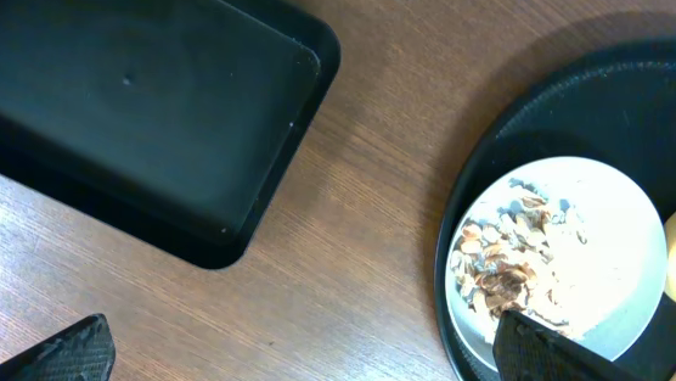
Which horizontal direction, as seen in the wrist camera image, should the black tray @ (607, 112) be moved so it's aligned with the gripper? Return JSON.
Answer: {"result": "left"}
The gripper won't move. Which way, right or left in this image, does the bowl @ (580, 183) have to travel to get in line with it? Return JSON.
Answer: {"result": "left"}
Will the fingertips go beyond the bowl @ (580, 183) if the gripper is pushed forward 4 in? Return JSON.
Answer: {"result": false}
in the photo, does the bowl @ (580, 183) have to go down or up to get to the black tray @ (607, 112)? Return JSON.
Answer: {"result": "up"}
